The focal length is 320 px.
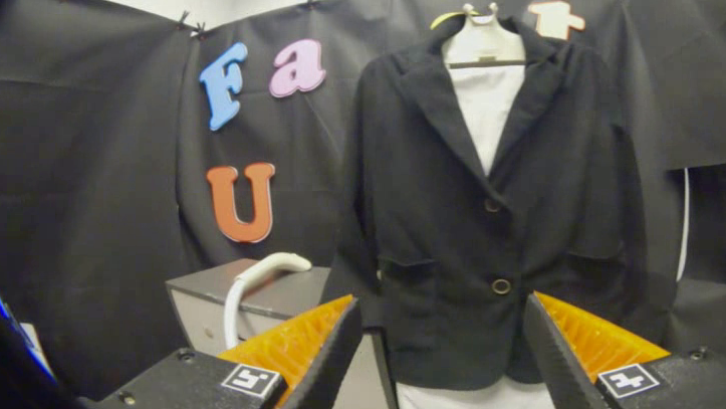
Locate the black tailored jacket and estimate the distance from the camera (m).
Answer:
(491, 207), 0.404 m

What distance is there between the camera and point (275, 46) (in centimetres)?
103.0

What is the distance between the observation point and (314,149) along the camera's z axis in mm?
995

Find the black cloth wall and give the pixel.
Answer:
(89,187)

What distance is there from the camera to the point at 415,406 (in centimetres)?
43.1

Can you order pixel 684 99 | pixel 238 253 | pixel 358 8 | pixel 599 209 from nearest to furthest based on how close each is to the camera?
pixel 599 209 → pixel 684 99 → pixel 358 8 → pixel 238 253

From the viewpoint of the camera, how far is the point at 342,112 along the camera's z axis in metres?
0.96

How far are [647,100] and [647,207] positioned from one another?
404 millimetres

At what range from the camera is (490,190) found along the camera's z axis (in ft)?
1.28

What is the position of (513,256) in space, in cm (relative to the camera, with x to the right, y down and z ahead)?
(19.6, 8.5, 39.5)

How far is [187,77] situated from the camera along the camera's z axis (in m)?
1.11

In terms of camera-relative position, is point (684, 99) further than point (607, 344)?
Yes

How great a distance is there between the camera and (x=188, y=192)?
1.12 meters

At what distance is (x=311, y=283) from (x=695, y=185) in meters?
1.10

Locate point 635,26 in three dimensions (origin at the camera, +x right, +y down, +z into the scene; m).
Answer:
(0.875, -0.688, 0.625)

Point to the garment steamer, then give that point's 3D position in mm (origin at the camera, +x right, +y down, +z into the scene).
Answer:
[265, 272], at (-235, 183, 719)

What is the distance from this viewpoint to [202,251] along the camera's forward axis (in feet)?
3.71

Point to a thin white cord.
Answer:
(685,227)

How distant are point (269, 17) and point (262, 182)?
2.387ft

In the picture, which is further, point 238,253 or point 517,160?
point 238,253

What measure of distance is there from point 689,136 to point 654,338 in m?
0.74

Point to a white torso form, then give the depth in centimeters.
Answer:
[486,96], 42.6 centimeters
